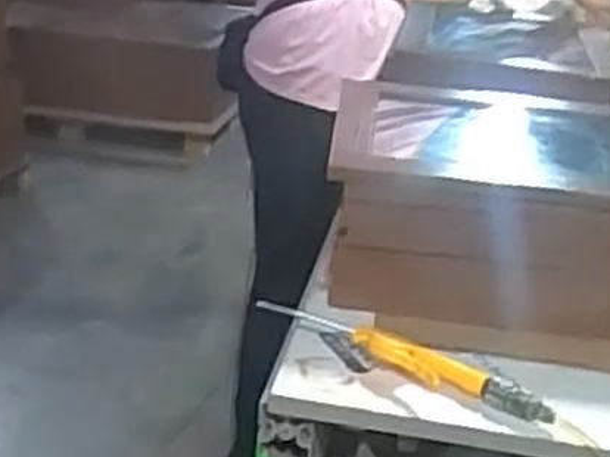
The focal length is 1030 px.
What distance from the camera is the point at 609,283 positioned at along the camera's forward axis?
1.019 metres

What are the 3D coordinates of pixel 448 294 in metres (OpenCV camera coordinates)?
(0.146, 0.067, 1.039)

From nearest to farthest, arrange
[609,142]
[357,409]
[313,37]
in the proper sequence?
[357,409]
[609,142]
[313,37]

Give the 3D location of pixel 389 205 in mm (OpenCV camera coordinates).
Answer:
(85, -23, 1025)

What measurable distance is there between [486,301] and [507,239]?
6.8 centimetres

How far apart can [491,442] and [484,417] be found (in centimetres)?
2.3

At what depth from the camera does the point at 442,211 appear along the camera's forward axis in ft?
3.335

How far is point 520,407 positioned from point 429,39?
34.49 inches

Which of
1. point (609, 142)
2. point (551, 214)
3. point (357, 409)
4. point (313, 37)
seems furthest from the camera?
point (313, 37)

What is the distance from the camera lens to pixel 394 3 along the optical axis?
188.7cm

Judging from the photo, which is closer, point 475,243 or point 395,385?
point 395,385

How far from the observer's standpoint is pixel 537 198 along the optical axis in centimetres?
99.9

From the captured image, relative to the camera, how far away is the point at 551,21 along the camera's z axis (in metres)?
1.874

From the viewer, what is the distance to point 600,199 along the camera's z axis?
3.231 feet

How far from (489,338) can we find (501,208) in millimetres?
134

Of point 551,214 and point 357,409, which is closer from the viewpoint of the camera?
point 357,409

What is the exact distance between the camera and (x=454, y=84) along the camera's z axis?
50.61 inches

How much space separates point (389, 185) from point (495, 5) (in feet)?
3.462

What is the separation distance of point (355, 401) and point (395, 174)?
0.235 meters

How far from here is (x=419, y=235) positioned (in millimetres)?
1028

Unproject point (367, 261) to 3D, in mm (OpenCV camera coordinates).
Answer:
(64, 34, 1054)

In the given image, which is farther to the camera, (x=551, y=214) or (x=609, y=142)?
(x=609, y=142)

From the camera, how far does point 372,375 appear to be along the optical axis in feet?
3.072
